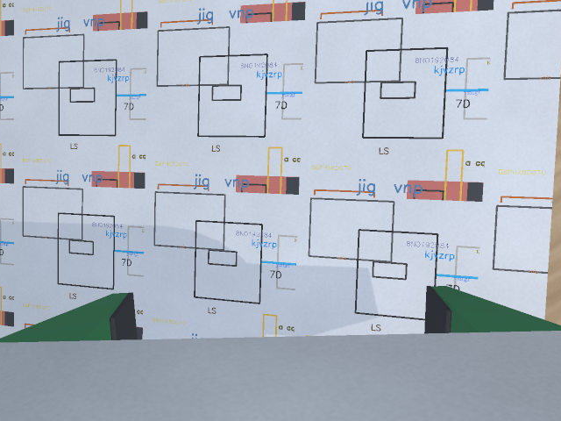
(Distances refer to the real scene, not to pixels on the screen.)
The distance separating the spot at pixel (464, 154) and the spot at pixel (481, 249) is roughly 29 mm.
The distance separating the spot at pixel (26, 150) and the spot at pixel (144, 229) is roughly 58 mm.
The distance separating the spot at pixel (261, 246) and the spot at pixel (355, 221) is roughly 33 mm.
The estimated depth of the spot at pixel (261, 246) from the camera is 169 mm.
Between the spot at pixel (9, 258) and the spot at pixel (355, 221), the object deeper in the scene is the spot at pixel (9, 258).
